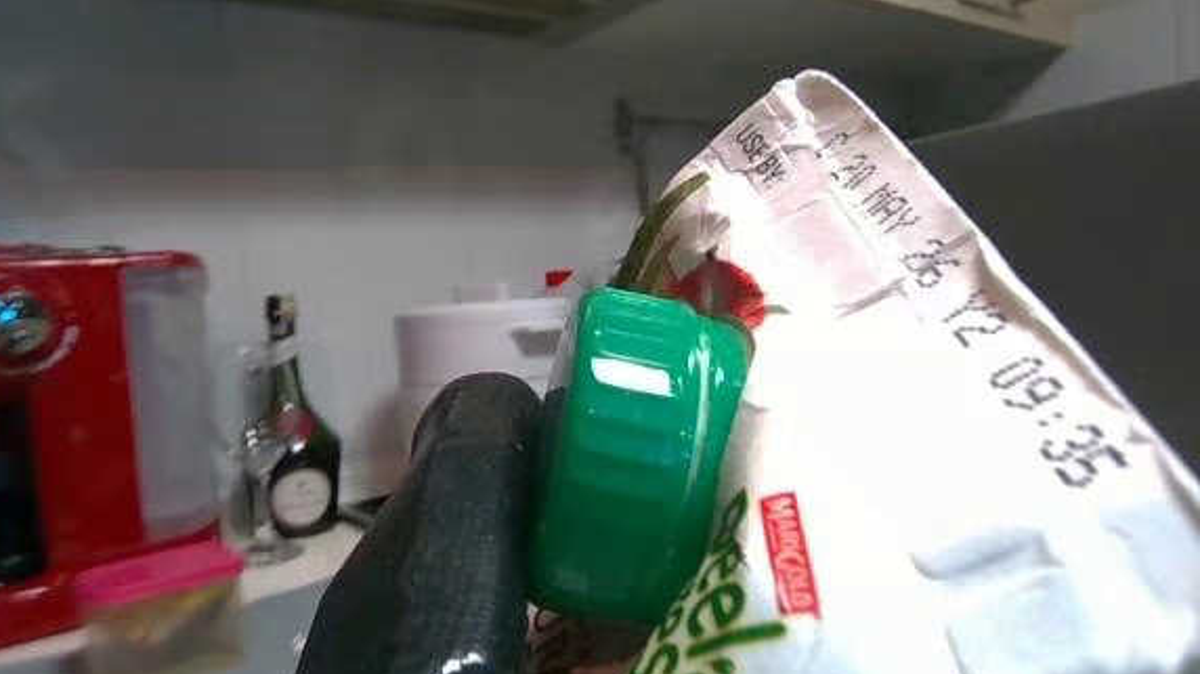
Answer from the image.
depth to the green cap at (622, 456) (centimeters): 6.8
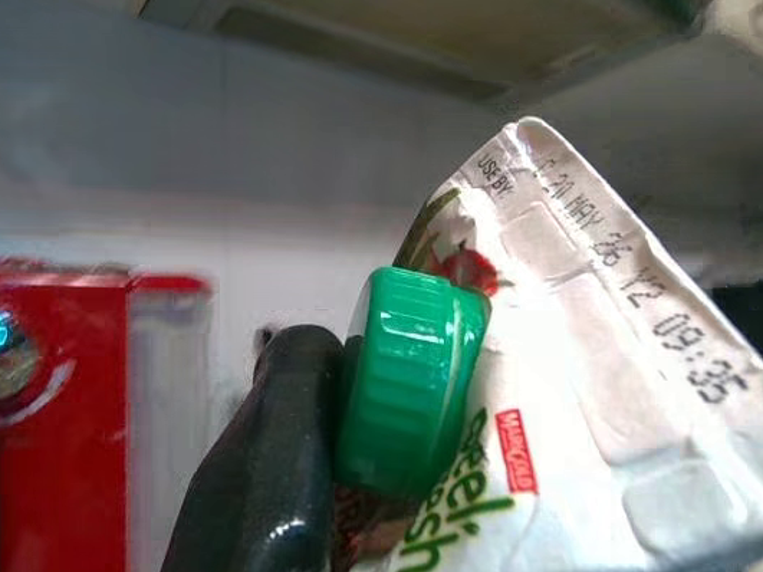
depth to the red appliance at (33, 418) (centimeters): 32.9
